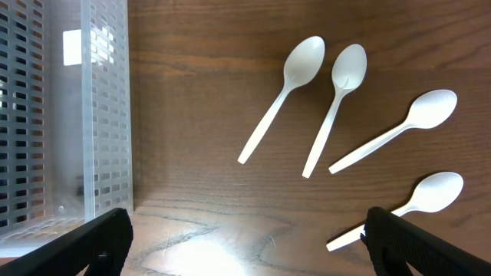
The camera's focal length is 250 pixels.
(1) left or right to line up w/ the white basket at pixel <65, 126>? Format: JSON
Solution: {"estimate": "left"}
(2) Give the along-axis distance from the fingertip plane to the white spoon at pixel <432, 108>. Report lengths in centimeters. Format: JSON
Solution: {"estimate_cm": 19.7}
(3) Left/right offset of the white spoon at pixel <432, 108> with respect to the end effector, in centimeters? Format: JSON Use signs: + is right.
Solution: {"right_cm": 21.3}
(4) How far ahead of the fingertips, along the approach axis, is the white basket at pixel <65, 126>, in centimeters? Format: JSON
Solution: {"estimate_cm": 20.5}
